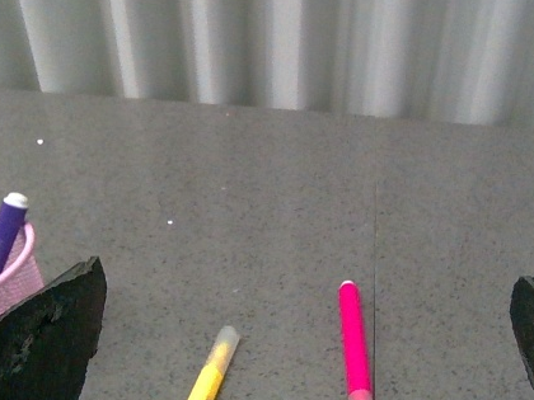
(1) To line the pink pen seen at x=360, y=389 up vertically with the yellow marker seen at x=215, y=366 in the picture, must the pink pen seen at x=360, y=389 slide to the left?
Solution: Yes
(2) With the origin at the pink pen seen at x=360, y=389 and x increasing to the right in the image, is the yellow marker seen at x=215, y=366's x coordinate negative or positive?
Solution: Negative
